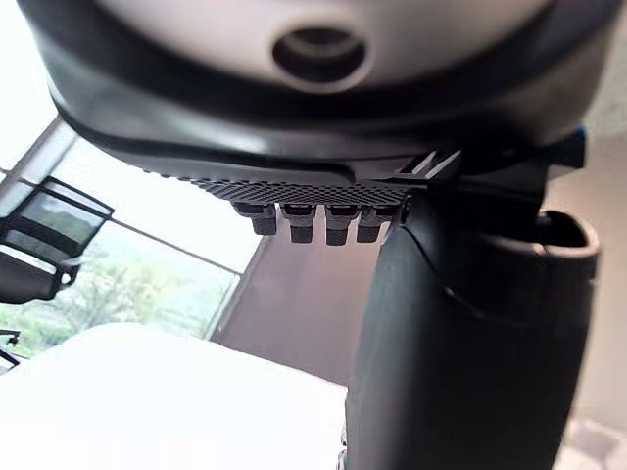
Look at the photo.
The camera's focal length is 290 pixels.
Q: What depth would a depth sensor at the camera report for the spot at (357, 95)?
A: 45 millimetres
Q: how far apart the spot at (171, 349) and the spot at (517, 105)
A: 936 millimetres
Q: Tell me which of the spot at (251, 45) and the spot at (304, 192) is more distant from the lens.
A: the spot at (304, 192)
